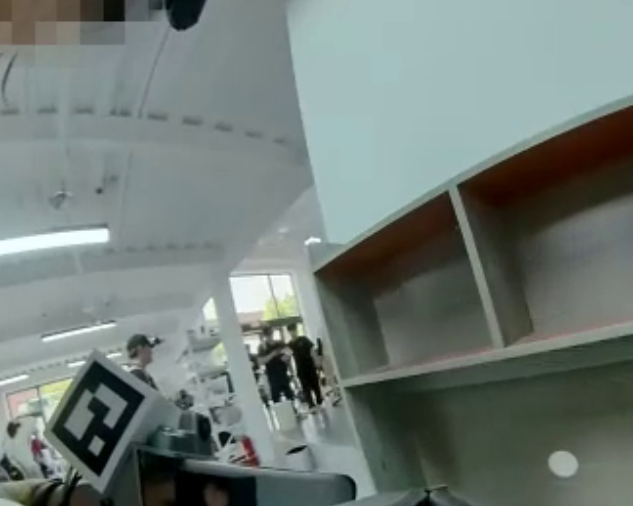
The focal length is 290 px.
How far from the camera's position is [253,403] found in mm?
3489

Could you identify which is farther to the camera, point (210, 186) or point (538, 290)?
point (210, 186)

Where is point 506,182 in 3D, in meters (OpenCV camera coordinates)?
(0.228, -0.104, 0.330)

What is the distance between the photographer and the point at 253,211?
3.345 metres

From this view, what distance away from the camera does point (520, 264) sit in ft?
1.205

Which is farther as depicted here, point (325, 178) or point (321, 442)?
point (321, 442)

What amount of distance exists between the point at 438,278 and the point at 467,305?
75 millimetres

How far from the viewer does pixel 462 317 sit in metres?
0.440

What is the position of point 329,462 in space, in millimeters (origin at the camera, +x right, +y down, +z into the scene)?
(-11, 2057, 2550)

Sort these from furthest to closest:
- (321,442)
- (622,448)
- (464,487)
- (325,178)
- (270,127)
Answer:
(321,442) > (270,127) > (325,178) > (464,487) > (622,448)

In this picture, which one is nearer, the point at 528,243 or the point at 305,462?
the point at 528,243

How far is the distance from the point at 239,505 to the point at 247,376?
3.878 m

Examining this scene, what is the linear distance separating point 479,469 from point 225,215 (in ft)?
10.767

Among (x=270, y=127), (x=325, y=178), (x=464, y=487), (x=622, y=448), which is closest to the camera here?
(x=622, y=448)

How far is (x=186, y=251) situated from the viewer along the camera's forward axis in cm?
375.9

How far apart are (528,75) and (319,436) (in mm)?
3447

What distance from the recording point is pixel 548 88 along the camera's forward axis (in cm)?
34.9

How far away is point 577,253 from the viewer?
0.300 meters

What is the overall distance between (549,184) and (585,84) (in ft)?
0.543

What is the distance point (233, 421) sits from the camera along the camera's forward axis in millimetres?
3563

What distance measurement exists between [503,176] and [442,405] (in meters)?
0.406

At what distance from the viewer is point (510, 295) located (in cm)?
32.2

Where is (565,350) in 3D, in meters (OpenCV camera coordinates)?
(0.324, 0.115, 0.280)
